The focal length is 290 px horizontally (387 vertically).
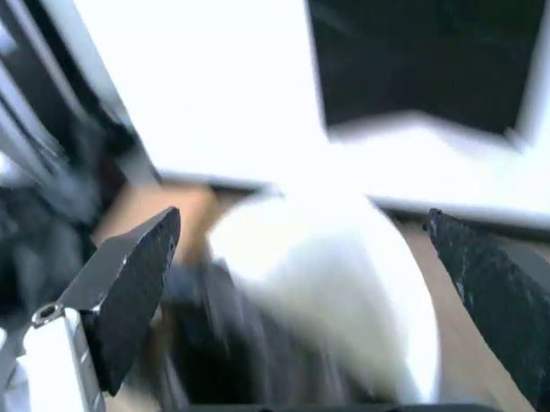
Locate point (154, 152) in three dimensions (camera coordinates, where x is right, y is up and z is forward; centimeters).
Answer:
(-37.5, 12.5, 89.7)

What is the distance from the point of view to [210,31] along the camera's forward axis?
1.900ft

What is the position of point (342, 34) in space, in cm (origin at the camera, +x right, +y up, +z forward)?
(10.0, 19.0, 43.3)

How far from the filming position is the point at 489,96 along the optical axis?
38.4 cm

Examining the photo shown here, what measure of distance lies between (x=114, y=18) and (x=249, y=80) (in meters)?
0.368

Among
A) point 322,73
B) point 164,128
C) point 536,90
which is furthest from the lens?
point 164,128

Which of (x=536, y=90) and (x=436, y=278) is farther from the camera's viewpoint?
(x=436, y=278)

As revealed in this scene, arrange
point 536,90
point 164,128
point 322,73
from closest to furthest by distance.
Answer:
point 536,90, point 322,73, point 164,128

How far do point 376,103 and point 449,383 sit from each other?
34.6 centimetres

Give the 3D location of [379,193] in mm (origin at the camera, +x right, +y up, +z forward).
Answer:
(209, 19, 587)

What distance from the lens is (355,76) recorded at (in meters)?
0.456

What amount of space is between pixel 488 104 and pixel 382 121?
14.1 centimetres

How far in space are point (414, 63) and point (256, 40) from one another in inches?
10.91

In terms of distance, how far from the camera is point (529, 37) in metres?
0.334

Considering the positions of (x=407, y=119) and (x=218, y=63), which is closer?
(x=407, y=119)

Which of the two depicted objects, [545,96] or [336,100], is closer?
[545,96]

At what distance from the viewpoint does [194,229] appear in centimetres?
76.2

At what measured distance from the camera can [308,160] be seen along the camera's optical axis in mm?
628

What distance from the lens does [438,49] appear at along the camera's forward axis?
388mm

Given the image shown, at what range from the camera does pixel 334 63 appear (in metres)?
0.460

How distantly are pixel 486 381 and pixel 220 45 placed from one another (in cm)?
62.9

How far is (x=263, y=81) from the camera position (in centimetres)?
58.1

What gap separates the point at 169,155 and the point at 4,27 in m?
0.528
